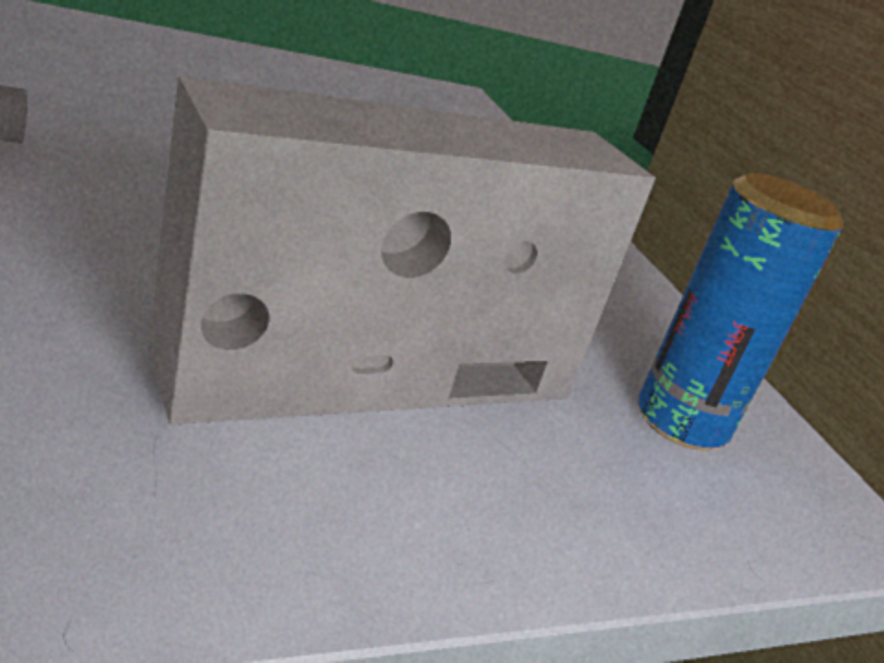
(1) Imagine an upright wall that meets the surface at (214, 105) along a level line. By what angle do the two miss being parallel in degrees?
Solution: 90°
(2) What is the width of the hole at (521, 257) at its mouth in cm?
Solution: 1.6 centimeters
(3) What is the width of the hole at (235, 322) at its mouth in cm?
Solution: 2.6 centimeters
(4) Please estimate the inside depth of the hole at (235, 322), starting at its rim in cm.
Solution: 2.1 centimeters
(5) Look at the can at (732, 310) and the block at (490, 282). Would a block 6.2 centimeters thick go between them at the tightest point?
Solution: no
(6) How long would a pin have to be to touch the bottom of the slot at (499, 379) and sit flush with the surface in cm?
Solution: 2.5 centimeters
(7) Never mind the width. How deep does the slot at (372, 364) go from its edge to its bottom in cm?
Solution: 0.4 centimeters
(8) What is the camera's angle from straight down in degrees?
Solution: 61°
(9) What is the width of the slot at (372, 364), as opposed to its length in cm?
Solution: 1.0 centimeters
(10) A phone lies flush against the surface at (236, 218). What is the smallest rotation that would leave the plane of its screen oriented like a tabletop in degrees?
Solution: 90°
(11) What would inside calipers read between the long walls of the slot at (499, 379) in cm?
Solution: 2.0 centimeters
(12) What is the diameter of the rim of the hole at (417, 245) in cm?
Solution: 3.1 centimeters
